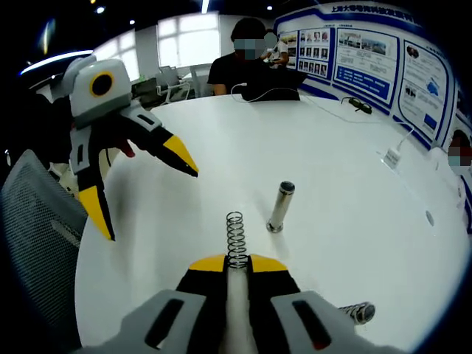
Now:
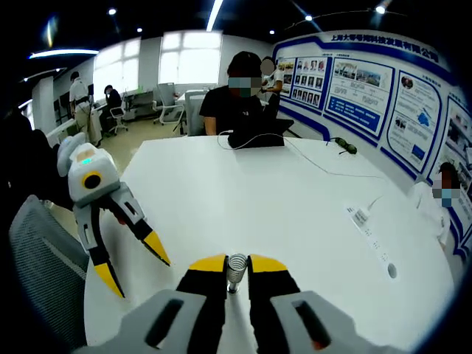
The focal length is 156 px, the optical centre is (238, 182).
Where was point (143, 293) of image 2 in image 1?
[145, 246]
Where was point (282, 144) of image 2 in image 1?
[297, 98]
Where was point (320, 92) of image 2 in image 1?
[327, 62]
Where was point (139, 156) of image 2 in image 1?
hidden
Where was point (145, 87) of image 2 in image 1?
[147, 75]
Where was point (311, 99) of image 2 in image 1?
[318, 69]
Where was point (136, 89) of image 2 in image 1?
[138, 78]
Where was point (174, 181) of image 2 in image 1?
[188, 129]
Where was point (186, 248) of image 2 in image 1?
[205, 183]
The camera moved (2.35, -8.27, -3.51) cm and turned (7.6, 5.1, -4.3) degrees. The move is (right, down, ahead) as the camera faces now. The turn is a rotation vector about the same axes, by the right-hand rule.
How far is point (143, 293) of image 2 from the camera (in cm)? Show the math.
Same point in image 1: (145, 246)
Lens distortion: too large to triangulate
Estimated depth ≈ 14.6 cm
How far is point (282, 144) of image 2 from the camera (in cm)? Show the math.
Same point in image 1: (297, 98)
Lens distortion: too large to triangulate
Estimated depth ≈ 61.0 cm
